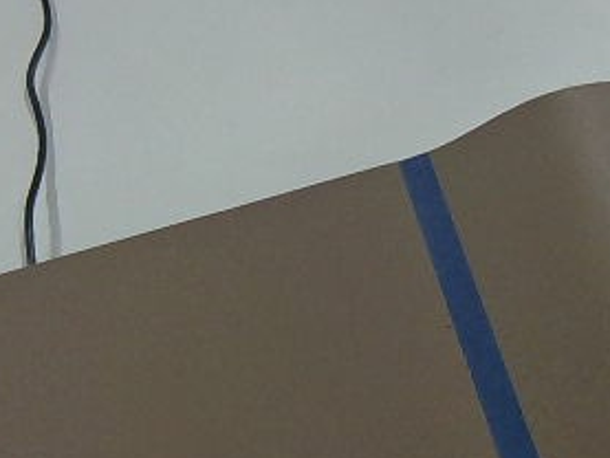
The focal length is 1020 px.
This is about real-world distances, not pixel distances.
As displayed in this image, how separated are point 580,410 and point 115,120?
305mm

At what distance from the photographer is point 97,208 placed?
48.1 cm

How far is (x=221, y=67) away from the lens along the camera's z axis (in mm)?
515

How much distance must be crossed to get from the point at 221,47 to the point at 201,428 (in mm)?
271

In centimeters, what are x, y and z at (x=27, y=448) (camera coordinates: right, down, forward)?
(-8.1, 6.4, 30.4)

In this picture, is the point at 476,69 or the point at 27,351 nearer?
the point at 27,351

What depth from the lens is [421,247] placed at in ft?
1.027

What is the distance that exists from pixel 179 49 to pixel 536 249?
276mm

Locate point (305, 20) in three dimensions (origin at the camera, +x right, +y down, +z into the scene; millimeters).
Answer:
(1, -103, 522)

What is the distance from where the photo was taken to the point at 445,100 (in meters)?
0.478

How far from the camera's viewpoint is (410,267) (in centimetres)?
31.0

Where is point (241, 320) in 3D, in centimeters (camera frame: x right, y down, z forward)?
(-1.9, 2.8, 31.2)

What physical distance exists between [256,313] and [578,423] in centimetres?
10.1

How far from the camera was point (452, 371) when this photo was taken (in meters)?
0.289

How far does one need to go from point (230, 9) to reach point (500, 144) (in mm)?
247

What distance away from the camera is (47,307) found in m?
0.329

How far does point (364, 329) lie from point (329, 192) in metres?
0.051

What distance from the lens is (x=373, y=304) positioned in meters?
0.305

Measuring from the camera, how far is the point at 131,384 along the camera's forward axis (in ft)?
1.012
